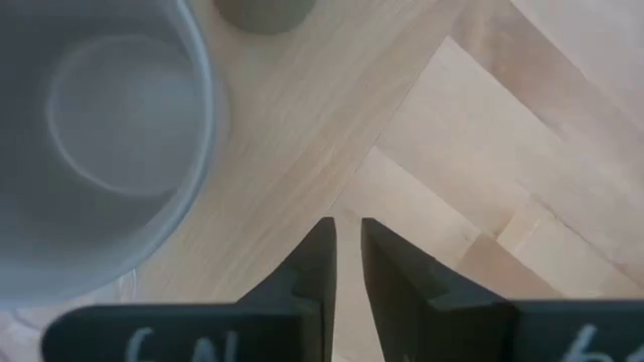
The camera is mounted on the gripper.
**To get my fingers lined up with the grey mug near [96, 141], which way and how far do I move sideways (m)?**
0.126 left

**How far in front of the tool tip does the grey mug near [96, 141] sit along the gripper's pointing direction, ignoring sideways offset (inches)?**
2.6

